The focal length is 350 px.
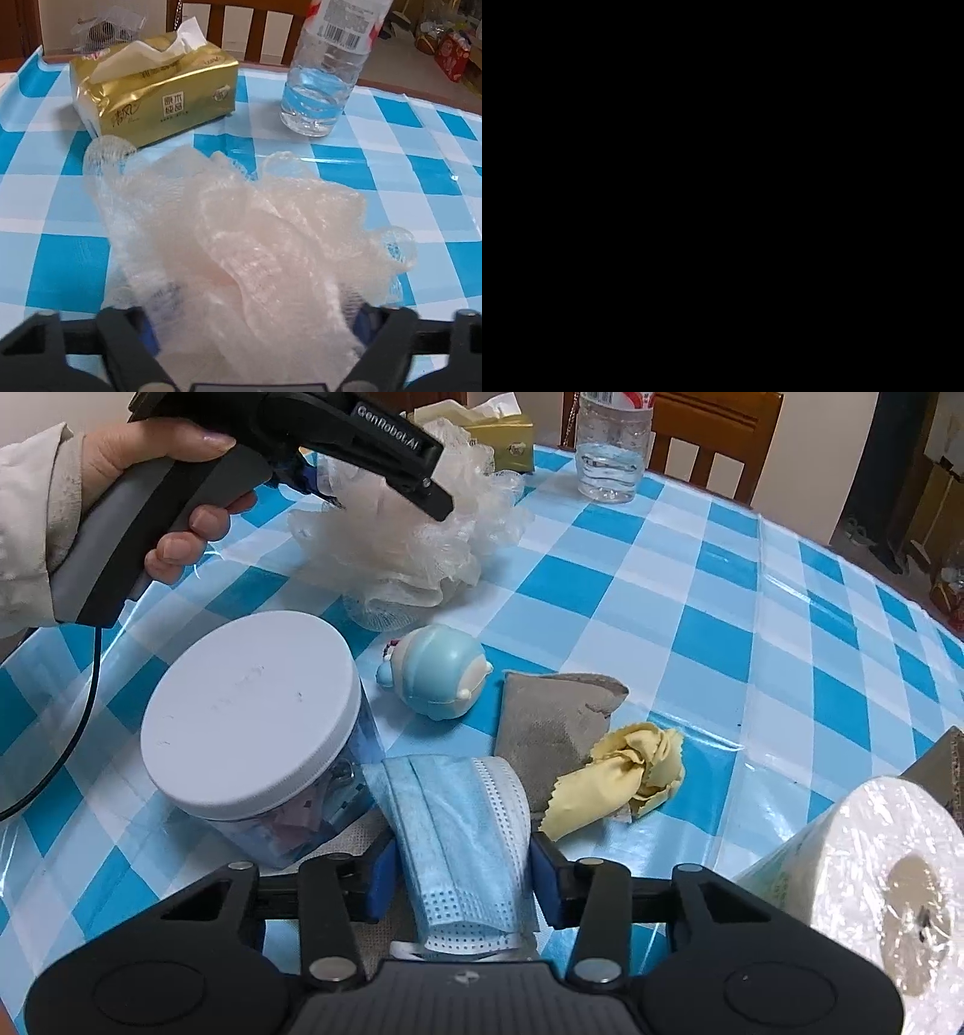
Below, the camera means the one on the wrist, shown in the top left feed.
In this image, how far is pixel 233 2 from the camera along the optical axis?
621mm

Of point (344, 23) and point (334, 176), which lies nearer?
point (344, 23)

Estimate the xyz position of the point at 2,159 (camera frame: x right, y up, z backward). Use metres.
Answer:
(-0.217, 0.035, -0.259)

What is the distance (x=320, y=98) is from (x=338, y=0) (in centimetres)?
9.7

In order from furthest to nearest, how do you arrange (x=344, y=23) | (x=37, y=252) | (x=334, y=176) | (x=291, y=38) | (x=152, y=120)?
(x=291, y=38) → (x=334, y=176) → (x=152, y=120) → (x=344, y=23) → (x=37, y=252)

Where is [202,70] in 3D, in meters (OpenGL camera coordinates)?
(-0.033, 0.107, -0.281)

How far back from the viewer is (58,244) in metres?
0.22

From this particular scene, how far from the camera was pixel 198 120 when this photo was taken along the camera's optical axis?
12.31 inches

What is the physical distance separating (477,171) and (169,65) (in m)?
0.37

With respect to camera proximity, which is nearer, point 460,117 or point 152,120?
point 152,120

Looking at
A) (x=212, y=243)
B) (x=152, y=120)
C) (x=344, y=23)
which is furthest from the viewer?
(x=152, y=120)

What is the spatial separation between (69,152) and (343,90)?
25.0 cm

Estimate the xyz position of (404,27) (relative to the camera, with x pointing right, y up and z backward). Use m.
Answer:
(1.710, 1.807, -3.067)

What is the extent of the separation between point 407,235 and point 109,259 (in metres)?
0.23

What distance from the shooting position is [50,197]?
0.800ft

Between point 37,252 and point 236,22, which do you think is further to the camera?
point 236,22

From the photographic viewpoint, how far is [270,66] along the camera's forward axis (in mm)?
419

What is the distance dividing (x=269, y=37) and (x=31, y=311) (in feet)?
6.44

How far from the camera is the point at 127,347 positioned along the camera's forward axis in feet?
0.24

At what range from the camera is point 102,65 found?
0.25 m

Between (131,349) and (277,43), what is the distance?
2.06m

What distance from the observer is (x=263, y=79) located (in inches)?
15.55

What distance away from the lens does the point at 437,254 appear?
0.869 feet
